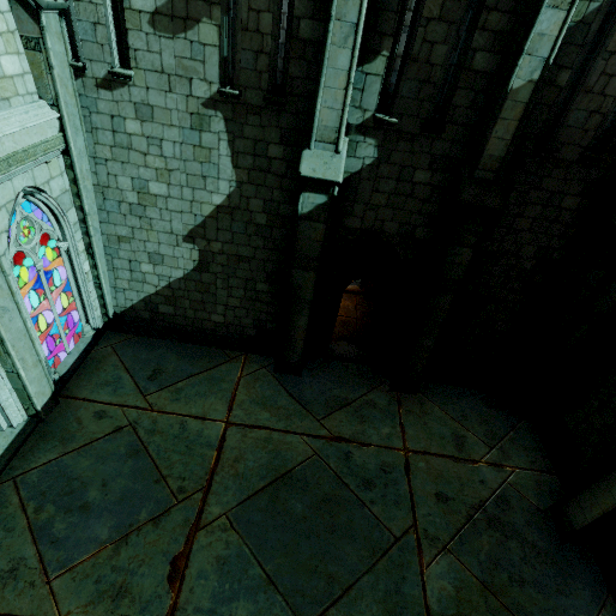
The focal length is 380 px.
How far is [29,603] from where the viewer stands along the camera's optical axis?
5676 mm

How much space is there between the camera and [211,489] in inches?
296

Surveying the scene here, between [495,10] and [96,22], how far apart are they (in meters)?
6.96

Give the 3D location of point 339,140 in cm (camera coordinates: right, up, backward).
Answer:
(60, 319, -756)

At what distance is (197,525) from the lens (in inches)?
273

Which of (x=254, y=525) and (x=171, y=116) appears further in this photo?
(x=171, y=116)

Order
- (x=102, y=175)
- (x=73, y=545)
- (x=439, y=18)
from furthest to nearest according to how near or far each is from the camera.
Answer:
(x=102, y=175), (x=439, y=18), (x=73, y=545)

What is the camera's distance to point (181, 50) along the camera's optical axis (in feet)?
24.0

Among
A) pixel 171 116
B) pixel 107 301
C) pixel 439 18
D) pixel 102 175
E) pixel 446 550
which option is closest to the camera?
pixel 439 18

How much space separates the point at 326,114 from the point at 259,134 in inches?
59.8

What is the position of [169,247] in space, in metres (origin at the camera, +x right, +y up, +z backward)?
(-3.42, 1.47, -9.49)

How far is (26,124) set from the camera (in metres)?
6.78

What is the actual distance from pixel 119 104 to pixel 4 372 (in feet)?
18.9

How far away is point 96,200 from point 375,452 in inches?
344

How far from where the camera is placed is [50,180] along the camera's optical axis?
777cm

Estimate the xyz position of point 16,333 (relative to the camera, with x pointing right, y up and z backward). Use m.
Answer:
(-5.38, -0.49, -6.97)

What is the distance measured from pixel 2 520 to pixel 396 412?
842 centimetres

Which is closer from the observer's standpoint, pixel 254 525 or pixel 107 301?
pixel 254 525

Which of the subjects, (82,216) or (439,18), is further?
(82,216)

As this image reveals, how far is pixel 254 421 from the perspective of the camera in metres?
8.97

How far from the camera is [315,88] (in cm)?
714

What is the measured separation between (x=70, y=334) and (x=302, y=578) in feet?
26.2

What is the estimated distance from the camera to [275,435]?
8.75 meters
